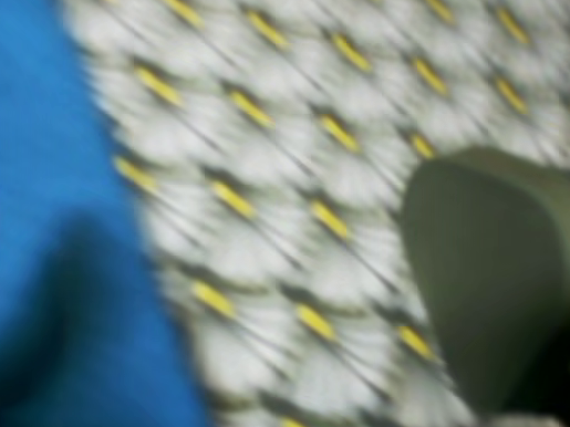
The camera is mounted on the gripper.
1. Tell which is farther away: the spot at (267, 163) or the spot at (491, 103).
That would be the spot at (491, 103).
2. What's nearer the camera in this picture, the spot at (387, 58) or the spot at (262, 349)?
The spot at (262, 349) sits closer.
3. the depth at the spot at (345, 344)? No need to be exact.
That's 6 in.
